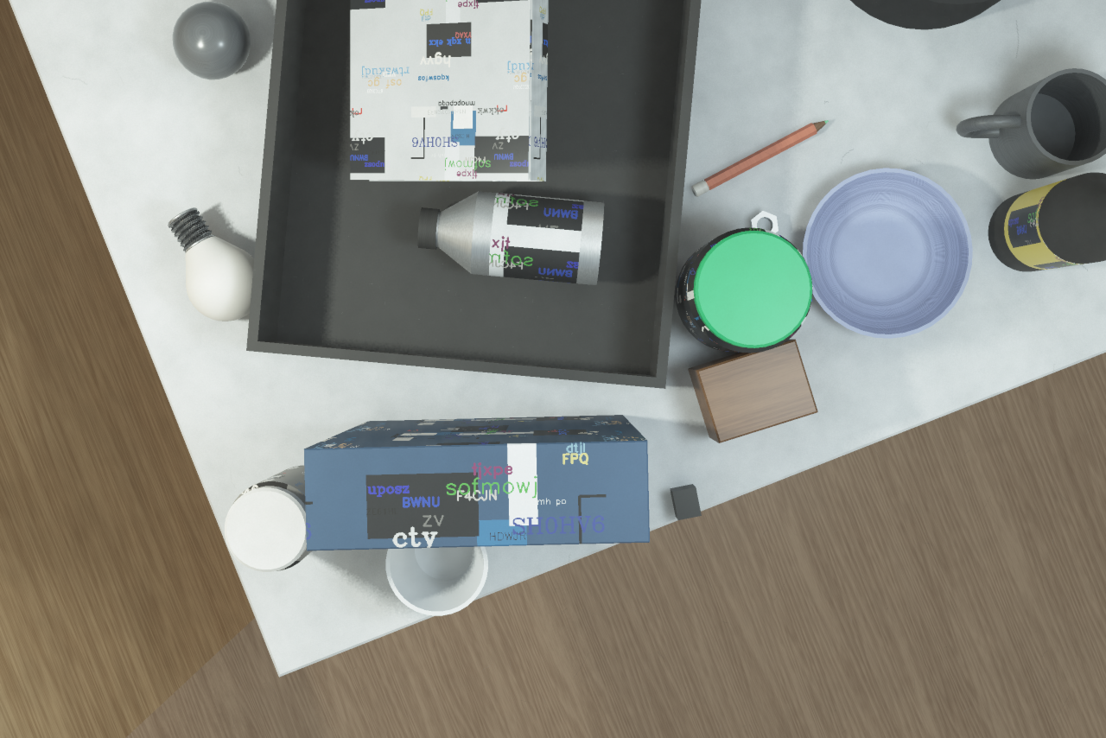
Prompt: As seen in the photo, which lies farther from the camera: the mug at (1053, 122) or the box at (478, 484)?
Response: mug

Prompt: What's the z-distance of the block at (753, 391) from the camera, in centimeters? Number only.
Response: 104.6

Prompt: does the camera sit more than 40 centimetres from the jar at (744, 291)
True or false?
Response: true

Prompt: What's the as-the-crow-flies distance from the block at (753, 391) to the mug at (1053, 122), in centimeters? Number only.
Response: 31.8

Prompt: Work out how far the point at (165, 163) is from the camera's viewpoint. (in centimeters) Number only.
Response: 111.1

Prompt: Estimate the camera's range to the point at (357, 194). (in centimeters) Number only.
Response: 110.9

Prompt: Quick one: depth of the point at (568, 324), in centimeters? Number only.
Response: 111.1

